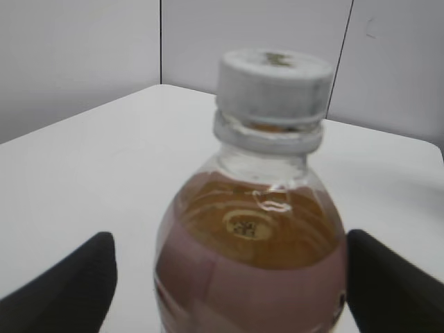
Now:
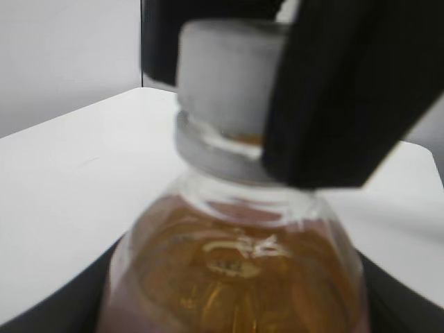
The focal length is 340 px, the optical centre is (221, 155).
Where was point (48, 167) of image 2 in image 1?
[80, 157]
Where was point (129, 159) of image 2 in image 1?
[152, 151]
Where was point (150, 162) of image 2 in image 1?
[171, 155]
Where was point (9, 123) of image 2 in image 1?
[41, 117]
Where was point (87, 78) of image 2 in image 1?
[111, 76]
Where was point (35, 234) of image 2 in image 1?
[72, 216]
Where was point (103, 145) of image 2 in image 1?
[127, 138]
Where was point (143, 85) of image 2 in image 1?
[162, 82]
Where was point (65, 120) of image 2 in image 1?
[92, 115]
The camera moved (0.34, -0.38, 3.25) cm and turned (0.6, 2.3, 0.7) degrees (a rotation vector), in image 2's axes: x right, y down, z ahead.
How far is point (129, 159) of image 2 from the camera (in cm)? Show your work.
Same point in image 1: (152, 151)
Lens distortion: small
Without the rotation = (152, 151) rotated by (-0.6, -2.3, -0.7) degrees = (138, 155)
Disparity in x = 138 - 129 = 9 px, too small to triangulate
Depth by eye ≈ 46.5 cm
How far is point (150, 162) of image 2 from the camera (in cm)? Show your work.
Same point in image 1: (171, 155)
Lens distortion: small
Without the rotation = (171, 155) rotated by (-0.6, -2.3, -0.7) degrees = (157, 159)
Disparity in x = 157 - 150 = 7 px, too small to triangulate
Depth by eye ≈ 46.2 cm
